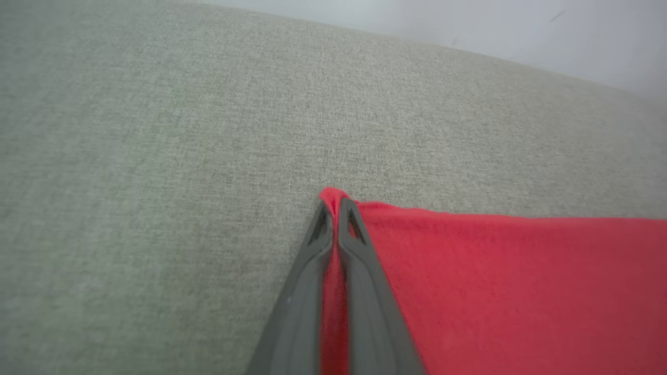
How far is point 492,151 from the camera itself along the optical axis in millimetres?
122

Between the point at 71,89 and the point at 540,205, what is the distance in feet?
0.71

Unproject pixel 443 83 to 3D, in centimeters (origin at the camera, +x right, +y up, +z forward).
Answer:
(6.7, 5.7, 14.7)

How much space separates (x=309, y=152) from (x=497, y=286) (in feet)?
0.29

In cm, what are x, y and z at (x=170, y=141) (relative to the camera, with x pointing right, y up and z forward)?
(-6.4, 1.5, 9.9)

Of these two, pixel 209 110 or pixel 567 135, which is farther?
pixel 567 135

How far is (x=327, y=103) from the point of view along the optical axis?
12.2cm

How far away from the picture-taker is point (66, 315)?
2.66 inches

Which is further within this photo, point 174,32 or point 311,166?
point 174,32

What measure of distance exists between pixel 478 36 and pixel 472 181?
326 mm

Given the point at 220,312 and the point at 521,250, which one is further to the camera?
the point at 521,250

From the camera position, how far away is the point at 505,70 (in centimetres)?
16.6

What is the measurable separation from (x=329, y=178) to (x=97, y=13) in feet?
0.57

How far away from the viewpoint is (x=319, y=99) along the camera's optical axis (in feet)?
0.40

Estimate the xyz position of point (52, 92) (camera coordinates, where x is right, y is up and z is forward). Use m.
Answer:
(-0.123, 0.038, 0.105)

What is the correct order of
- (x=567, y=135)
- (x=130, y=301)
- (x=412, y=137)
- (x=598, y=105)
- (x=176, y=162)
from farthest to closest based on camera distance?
(x=598, y=105)
(x=567, y=135)
(x=412, y=137)
(x=176, y=162)
(x=130, y=301)

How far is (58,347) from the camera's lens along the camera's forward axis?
2.51 inches

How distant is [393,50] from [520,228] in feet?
0.41

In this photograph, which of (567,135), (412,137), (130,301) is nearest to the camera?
(130,301)

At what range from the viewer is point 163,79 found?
4.57 inches

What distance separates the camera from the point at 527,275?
93mm

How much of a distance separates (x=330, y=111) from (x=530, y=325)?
4.50 inches

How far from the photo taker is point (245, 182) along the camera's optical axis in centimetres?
9.5
